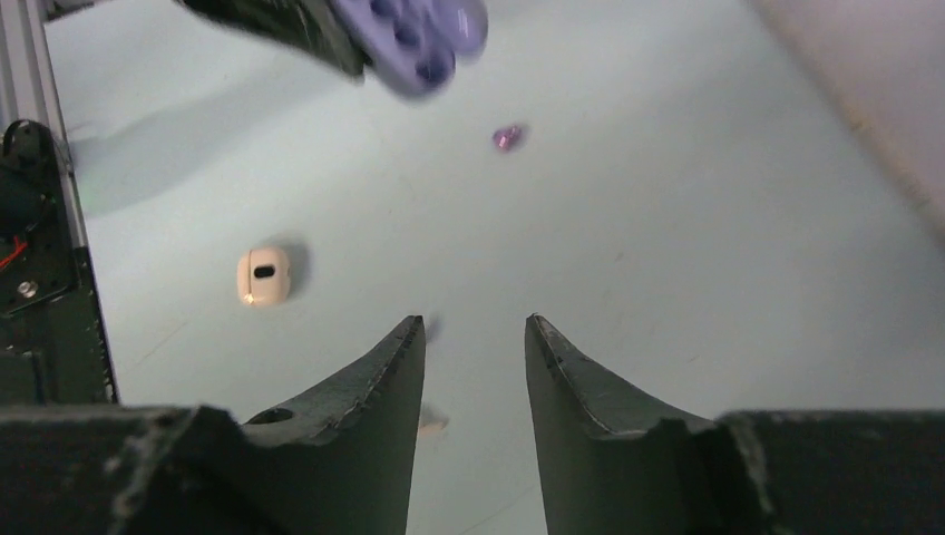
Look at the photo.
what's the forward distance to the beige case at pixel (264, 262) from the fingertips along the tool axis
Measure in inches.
Still 7.5 in.
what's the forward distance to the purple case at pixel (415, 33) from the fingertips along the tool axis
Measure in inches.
Still 4.7 in.
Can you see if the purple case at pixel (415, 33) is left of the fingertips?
Yes.
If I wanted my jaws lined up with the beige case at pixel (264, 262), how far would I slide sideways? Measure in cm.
Around 18.6 cm left.
